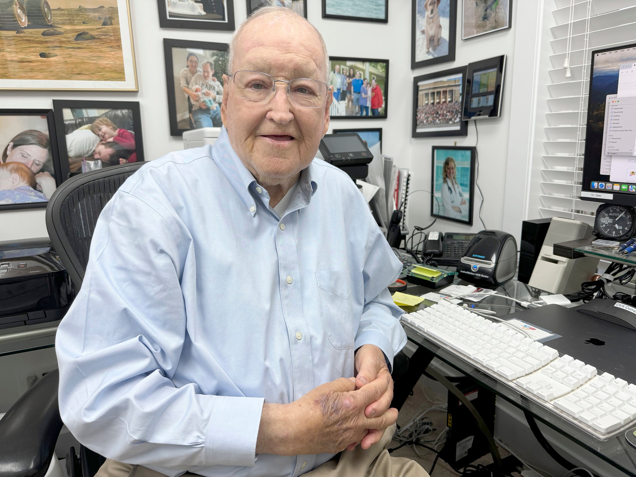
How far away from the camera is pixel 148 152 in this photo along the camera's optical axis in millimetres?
2010

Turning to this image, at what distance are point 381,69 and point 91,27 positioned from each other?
1.41m

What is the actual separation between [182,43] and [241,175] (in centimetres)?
136

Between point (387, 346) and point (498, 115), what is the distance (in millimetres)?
1264

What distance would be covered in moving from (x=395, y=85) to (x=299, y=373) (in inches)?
77.4

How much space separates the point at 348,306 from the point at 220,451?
41cm

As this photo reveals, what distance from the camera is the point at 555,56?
1.61m

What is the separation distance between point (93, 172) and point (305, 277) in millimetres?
651

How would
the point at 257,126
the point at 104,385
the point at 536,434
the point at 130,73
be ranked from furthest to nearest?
the point at 130,73, the point at 536,434, the point at 257,126, the point at 104,385

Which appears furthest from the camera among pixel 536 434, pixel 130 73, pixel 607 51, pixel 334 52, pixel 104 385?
pixel 334 52

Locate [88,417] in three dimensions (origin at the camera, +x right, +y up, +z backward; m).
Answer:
(-0.37, -0.29, -0.70)

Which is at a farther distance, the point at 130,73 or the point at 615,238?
the point at 130,73

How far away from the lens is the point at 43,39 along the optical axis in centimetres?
172

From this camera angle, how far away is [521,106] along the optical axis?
1721mm

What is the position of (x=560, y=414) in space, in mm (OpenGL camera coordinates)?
(438, -317, -783)

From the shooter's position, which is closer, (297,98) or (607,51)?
(297,98)

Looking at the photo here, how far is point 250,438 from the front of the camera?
0.73m

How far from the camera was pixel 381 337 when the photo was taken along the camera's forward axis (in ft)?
3.45

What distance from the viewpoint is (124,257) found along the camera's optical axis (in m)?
0.76

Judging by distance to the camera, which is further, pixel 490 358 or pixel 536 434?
pixel 536 434

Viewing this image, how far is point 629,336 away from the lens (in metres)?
1.05

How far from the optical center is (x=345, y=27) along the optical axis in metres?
2.27

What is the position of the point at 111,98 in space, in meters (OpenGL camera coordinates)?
(-0.90, 0.61, -1.89)
